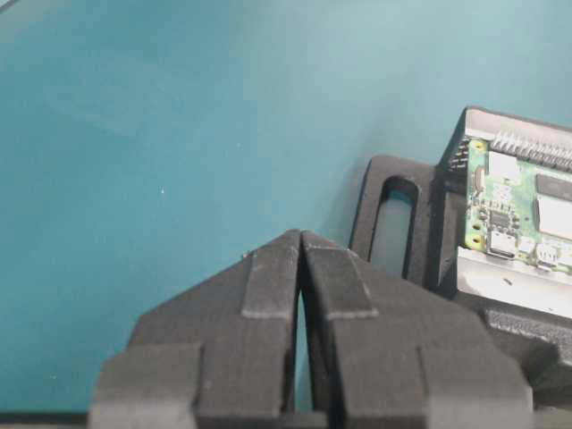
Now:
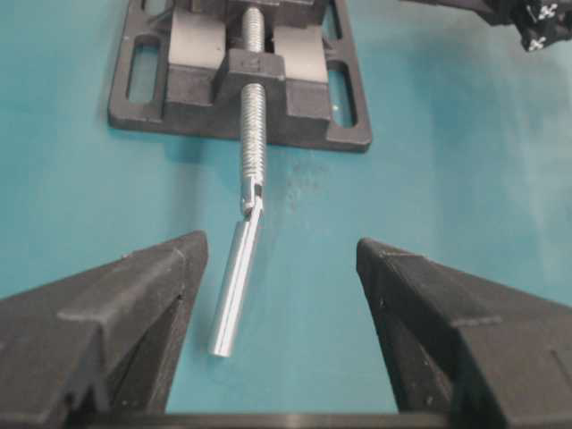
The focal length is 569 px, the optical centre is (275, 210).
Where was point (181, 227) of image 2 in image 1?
out of view
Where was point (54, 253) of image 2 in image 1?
out of view
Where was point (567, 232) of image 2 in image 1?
out of view
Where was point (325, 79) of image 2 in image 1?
out of view
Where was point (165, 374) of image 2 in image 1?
on the gripper
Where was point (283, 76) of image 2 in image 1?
out of view
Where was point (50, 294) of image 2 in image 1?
on the gripper
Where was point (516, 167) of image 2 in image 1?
out of view
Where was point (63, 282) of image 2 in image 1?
on the gripper
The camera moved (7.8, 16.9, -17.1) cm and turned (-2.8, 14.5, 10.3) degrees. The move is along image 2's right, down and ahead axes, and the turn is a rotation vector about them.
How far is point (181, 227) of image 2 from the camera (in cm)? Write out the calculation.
Match in image 1: out of view, so can't triangulate
Depth by eye ≈ 30.7 cm
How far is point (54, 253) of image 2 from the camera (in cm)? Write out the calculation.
Match in image 1: out of view, so can't triangulate
Depth by eye ≈ 28.4 cm
